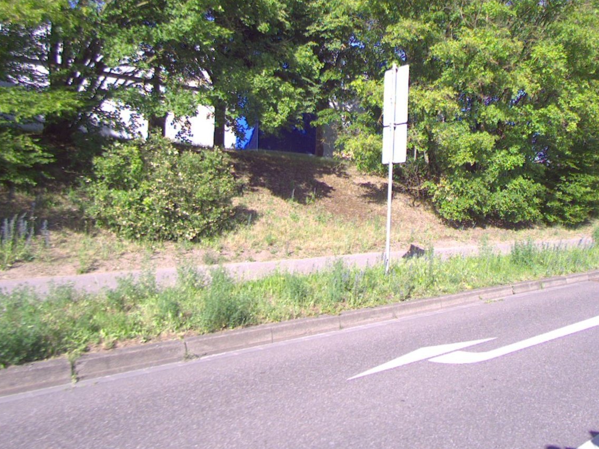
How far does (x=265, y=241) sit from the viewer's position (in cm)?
1161

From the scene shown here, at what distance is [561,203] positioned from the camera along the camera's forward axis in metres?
21.3

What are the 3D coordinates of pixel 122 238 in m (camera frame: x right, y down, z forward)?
(-3.37, 0.26, 10.16)

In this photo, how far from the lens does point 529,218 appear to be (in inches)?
829

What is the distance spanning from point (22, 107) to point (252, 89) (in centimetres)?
484

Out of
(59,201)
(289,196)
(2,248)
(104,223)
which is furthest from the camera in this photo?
(289,196)

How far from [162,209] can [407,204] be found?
9.11m

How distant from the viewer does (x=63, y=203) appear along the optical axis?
10824 millimetres

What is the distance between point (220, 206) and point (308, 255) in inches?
84.9

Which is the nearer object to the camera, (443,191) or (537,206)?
(443,191)

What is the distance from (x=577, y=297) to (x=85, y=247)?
8456 mm

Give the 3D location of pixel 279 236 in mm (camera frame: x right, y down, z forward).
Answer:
(-437, 268, 11909)

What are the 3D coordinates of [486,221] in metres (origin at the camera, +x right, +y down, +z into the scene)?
(6.75, -0.10, 18.47)

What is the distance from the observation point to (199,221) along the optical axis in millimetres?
10830

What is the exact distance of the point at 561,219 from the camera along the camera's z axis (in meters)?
20.6

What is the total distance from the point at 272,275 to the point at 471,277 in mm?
3530

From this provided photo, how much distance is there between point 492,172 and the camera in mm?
16790

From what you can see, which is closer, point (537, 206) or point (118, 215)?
point (118, 215)

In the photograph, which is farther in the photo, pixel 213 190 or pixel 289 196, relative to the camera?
pixel 289 196

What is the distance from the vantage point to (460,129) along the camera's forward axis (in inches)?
672

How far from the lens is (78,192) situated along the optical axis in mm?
11161

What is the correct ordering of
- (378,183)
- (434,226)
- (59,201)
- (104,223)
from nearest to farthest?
(104,223) → (59,201) → (434,226) → (378,183)

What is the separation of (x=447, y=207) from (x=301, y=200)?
4838 millimetres
